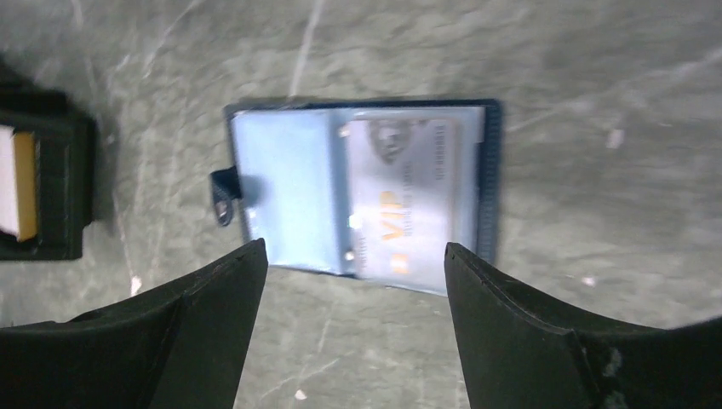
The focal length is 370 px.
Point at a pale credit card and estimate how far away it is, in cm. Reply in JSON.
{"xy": [402, 149], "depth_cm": 17.9}
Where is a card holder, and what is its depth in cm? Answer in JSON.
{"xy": [362, 179], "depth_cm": 19.3}
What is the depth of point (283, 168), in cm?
21.2
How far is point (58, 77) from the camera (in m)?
0.287
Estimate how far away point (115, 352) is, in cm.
6.1
